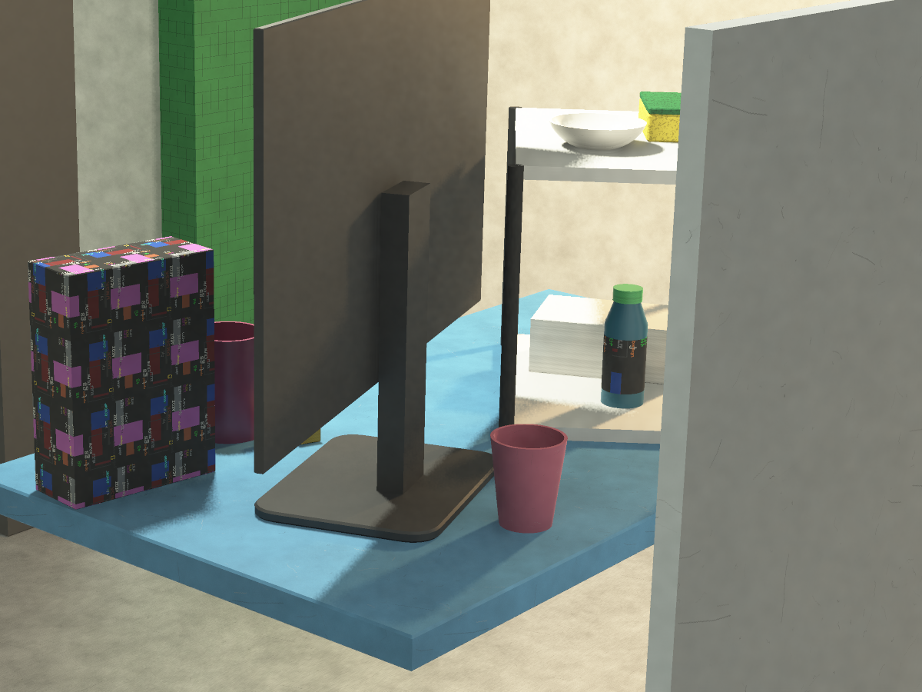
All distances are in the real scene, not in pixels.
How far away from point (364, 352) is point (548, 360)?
1.436ft

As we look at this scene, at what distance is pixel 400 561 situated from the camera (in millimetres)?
1626

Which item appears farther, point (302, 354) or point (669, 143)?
point (669, 143)

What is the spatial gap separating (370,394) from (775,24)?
0.874 metres

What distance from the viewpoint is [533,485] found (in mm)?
1675

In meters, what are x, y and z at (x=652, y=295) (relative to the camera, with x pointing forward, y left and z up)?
(4.274, -0.415, 0.109)

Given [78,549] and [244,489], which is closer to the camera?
[244,489]

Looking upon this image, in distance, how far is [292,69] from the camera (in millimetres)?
1464

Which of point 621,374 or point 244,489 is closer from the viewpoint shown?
point 244,489

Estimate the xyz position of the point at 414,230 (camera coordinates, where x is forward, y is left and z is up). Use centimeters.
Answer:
(169.2, 4.0, 9.9)

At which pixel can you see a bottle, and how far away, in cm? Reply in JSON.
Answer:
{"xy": [625, 349], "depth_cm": 196.7}

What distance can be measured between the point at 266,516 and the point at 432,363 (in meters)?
0.496

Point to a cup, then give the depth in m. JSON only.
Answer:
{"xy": [527, 475], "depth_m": 1.671}

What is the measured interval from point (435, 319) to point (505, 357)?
0.275 feet

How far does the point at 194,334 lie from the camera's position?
5.784 ft

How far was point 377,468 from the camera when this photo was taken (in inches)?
68.78

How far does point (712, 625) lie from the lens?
1363mm

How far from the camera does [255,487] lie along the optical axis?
178.1 cm

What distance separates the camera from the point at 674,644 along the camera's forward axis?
132.4 centimetres
